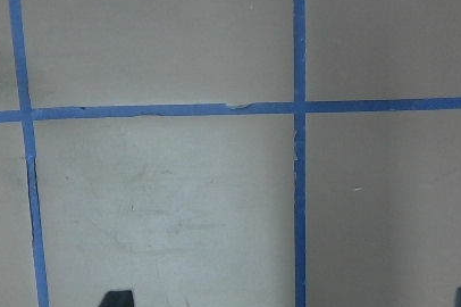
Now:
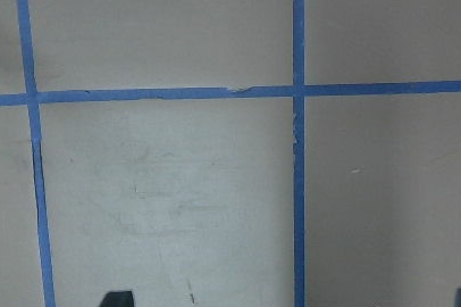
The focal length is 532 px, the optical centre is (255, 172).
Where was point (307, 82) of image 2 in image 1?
[308, 99]
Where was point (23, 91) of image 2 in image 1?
[17, 108]
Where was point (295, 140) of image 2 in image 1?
[296, 157]
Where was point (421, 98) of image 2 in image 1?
[425, 115]
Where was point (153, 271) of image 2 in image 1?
[151, 290]
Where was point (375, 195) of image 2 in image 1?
[377, 213]
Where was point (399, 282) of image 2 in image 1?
[401, 302]
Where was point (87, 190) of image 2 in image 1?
[84, 208]
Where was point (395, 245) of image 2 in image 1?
[398, 264]
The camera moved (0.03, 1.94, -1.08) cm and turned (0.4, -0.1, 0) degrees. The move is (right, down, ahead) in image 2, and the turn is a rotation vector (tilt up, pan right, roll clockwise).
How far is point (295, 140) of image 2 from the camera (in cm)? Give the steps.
Match in image 1: (296, 157)
Lens distortion: small
With the camera's turn undone = (296, 157) rotated by (-0.4, 0.1, 0) degrees = (297, 161)
Parallax in y = 161 - 140 = 21 px
Pixels from centre = 161 - 172 = -11 px
Depth = (focal length * move down - pixels from centre * move ahead) / parallax = (532 * 1.94 - (-11) * (-1.08)) / 21 = (1032.08 - 11.88) / 21 = 1020.2 / 21 = 48.6 cm
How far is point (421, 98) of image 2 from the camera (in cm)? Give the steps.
Match in image 1: (425, 115)
Lens distortion: small
With the camera's turn undone = (425, 115) rotated by (-0.4, 0.1, 0) degrees = (426, 119)
Parallax in y = 119 - 98 = 21 px
Pixels from centre = 119 - 172 = -53 px
Depth = (focal length * move down - pixels from centre * move ahead) / parallax = (532 * 1.94 - (-53) * (-1.08)) / 21 = (1032.08 - 57.24) / 21 = 974.84 / 21 = 46.4 cm
